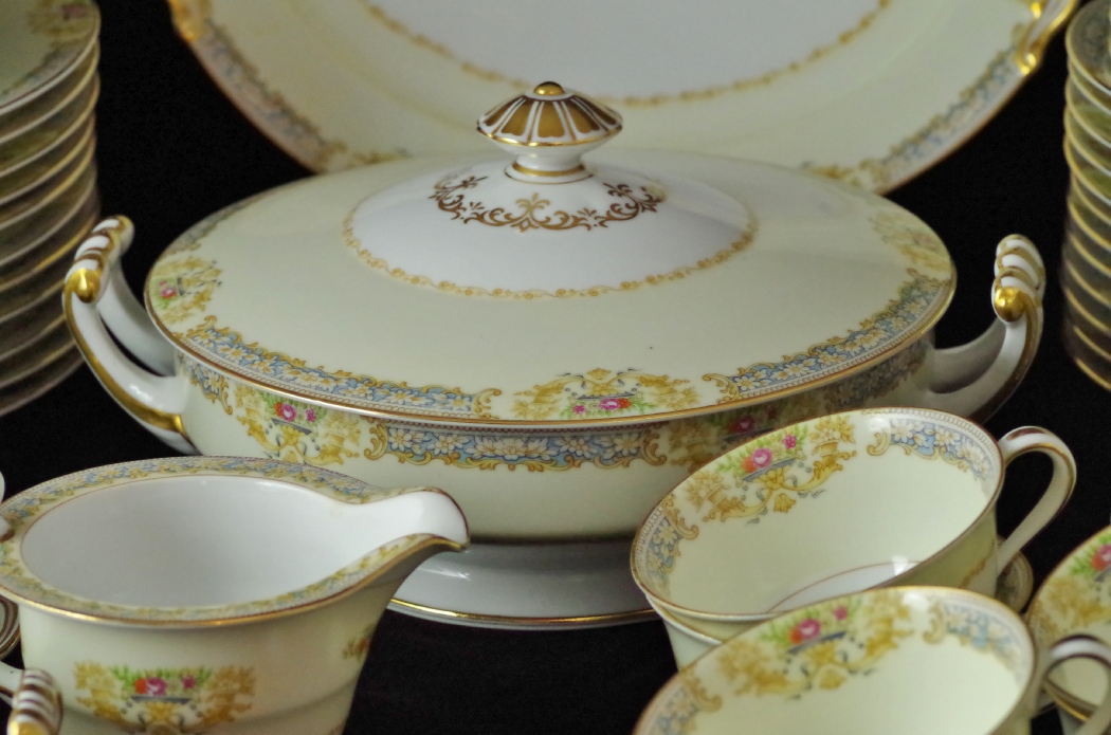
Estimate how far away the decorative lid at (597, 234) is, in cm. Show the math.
Opposite edges: (150, 310), (933, 234)
Physical size: about 22.3 cm
Apparent size = sqrt((933 - 150)^2 + (310 - 234)^2) = 787 px
Focal length: about 4610 px
Distance = focal length * physical size / apparent size = 4610 * 22.3 / 787 = 130.6 cm
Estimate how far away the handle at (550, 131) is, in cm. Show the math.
Opposite edges: (477, 127), (622, 127)
Physical size: about 4.1 cm
Apparent size = 622 - 477 = 145 px
Distance = focal length * physical size / apparent size = 4610 * 4.1 / 145 = 130.4 cm
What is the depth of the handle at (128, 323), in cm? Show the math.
Opposite edges: (105, 218), (184, 452)
Physical size: about 7.2 cm
Apparent size = sqrt((184 - 105)^2 + (452 - 218)^2) = 247 px
Distance = focal length * physical size / apparent size = 4610 * 7.2 / 247 = 134.4 cm
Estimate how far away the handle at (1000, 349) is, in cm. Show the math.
Opposite edges: (1029, 240), (923, 406)
Physical size: about 5.6 cm
Apparent size = sqrt((1029 - 923)^2 + (406 - 240)^2) = 197 px
Distance = focal length * physical size / apparent size = 4610 * 5.6 / 197 = 131.0 cm
